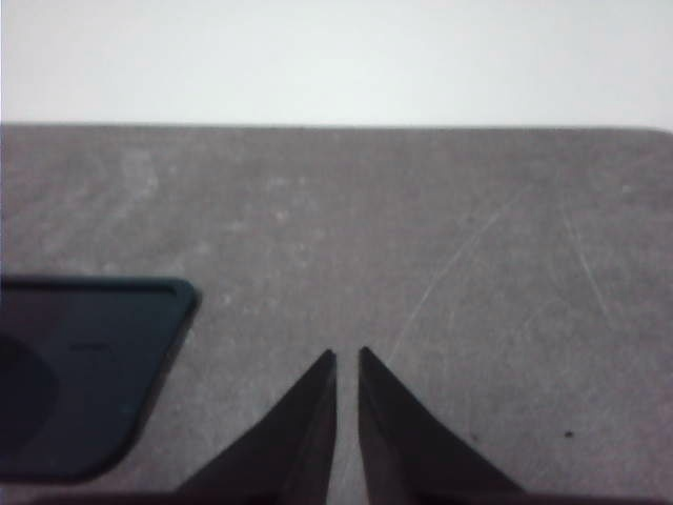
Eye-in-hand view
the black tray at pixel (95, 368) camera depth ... 29 cm
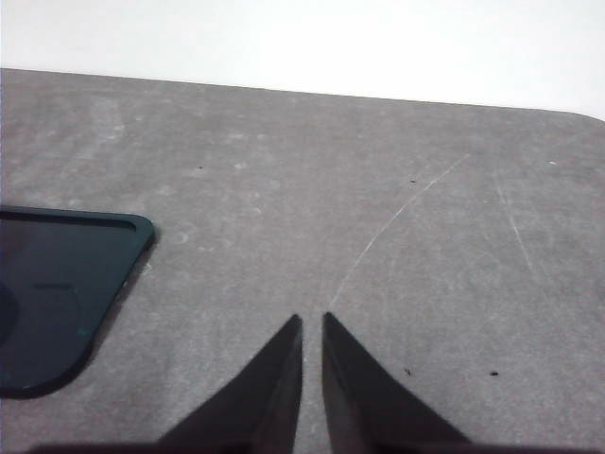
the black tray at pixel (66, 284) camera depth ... 28 cm
